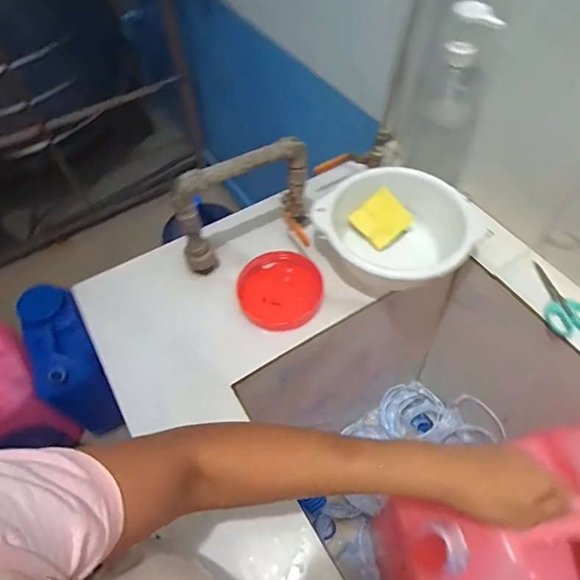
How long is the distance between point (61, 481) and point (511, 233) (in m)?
0.675

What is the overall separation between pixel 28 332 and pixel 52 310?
7.6cm

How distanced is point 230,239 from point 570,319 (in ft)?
1.652

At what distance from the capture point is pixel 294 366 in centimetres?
62.4

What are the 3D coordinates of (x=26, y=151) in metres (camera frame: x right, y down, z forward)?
(-0.881, -0.463, 1.435)

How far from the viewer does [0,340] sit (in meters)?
1.153

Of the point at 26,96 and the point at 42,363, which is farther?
the point at 26,96

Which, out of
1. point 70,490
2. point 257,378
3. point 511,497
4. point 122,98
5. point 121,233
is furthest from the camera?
point 121,233

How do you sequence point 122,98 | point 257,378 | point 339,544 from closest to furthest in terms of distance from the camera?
point 257,378 → point 339,544 → point 122,98

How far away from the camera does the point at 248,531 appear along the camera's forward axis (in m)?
0.457

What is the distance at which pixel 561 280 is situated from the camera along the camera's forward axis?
2.082 ft

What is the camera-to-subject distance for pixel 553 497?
1.119 feet

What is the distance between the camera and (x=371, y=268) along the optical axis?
568 mm

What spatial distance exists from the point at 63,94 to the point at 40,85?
0.523ft

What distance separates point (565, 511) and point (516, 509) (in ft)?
0.171

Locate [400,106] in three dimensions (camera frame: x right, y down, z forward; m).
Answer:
(0.184, -0.306, 0.717)

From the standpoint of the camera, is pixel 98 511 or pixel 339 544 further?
pixel 339 544

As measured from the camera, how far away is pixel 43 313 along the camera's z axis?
3.625 ft

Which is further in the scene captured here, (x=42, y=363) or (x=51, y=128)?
(x=51, y=128)

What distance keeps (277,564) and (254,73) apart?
5.533 feet

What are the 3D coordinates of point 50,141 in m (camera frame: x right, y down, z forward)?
(-0.817, -0.506, 1.466)

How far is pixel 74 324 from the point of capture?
108.3 cm

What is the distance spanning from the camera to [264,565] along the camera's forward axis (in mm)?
446
